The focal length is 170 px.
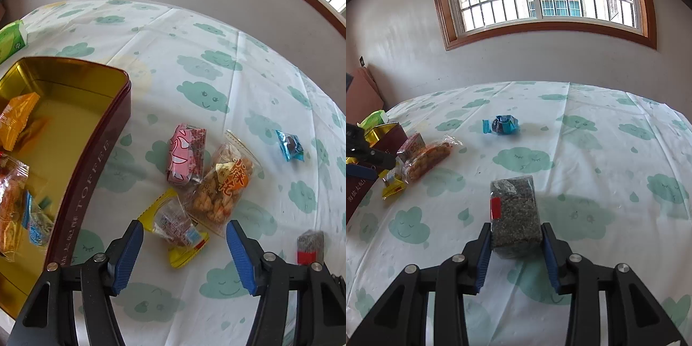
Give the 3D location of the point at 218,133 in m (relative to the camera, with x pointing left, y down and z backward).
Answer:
(-0.050, -0.045, -0.184)

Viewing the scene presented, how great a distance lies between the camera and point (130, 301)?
0.122 metres

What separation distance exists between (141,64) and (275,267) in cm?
24.6

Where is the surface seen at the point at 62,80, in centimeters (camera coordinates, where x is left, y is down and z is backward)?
(13.5, -11.2, -15.3)

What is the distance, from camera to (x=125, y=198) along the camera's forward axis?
14.7cm

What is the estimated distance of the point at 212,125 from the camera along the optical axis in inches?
7.29

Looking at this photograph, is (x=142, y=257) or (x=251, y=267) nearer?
(x=251, y=267)

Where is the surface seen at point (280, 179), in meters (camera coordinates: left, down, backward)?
(-0.135, 0.007, -0.186)

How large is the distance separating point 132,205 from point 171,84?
0.147m

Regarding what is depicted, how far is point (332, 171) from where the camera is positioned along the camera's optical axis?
0.222 metres

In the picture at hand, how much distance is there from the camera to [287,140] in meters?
0.181

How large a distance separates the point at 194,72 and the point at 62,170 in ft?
0.650

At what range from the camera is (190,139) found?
138 mm

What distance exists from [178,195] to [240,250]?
0.270 feet

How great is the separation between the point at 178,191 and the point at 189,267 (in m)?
0.072

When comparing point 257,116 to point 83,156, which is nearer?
point 83,156

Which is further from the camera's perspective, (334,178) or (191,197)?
(334,178)

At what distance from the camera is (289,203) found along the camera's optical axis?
0.180 metres

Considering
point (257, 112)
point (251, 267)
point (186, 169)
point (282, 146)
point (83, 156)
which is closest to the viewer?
point (251, 267)

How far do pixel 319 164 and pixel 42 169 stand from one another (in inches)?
15.39

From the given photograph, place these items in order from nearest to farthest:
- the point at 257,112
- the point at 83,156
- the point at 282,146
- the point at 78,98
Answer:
the point at 83,156 < the point at 78,98 < the point at 282,146 < the point at 257,112

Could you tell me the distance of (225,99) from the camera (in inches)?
7.90

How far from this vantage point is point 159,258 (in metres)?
0.139
